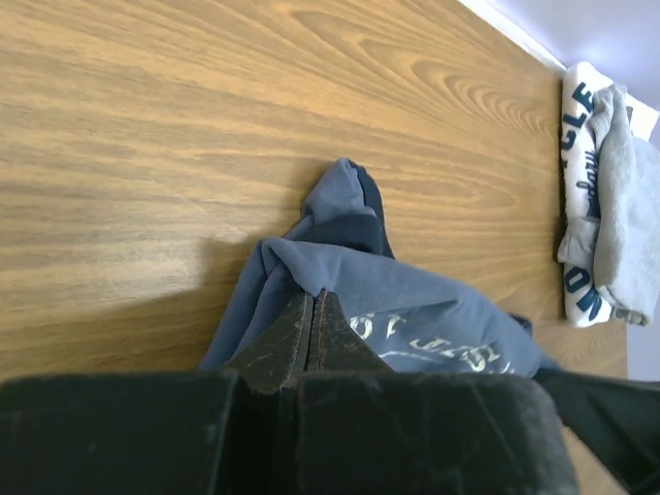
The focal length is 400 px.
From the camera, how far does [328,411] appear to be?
32 millimetres

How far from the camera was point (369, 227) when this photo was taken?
7.06 inches

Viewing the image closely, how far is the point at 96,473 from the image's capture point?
0.029 meters

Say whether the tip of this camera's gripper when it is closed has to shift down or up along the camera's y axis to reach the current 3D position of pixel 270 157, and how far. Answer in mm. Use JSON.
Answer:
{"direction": "up", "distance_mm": 59}

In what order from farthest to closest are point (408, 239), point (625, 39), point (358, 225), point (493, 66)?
point (625, 39) → point (493, 66) → point (408, 239) → point (358, 225)

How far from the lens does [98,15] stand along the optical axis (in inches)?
5.26

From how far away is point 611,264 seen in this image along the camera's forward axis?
13.99 inches

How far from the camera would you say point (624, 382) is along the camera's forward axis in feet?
0.825

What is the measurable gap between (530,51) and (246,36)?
304 mm

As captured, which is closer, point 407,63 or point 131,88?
point 131,88

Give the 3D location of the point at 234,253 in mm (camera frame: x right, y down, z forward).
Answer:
(-40, 0, 166)

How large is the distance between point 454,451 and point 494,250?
0.307 m

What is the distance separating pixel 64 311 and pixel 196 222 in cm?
5.3

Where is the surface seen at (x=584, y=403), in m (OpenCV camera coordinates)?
(0.159, 0.095, 0.252)

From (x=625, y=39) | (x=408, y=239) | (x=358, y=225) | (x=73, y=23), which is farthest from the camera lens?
(x=625, y=39)

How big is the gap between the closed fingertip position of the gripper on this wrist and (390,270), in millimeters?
35

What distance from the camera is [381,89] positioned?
0.746ft

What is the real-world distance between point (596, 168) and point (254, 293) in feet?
1.248

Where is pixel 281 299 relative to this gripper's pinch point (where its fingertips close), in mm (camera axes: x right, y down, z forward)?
(-13, 1, -1)

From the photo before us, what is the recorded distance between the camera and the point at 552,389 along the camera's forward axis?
262 millimetres

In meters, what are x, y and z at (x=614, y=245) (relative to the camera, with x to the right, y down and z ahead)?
(0.250, -0.007, 0.355)

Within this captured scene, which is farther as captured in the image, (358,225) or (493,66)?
(493,66)

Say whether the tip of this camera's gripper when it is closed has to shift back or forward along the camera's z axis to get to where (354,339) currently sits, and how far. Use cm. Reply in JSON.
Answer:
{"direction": "back", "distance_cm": 5.5}

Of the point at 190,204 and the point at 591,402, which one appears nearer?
the point at 190,204

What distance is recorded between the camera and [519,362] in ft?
0.744

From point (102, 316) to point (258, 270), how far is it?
55mm

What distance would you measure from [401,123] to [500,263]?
15.0 cm
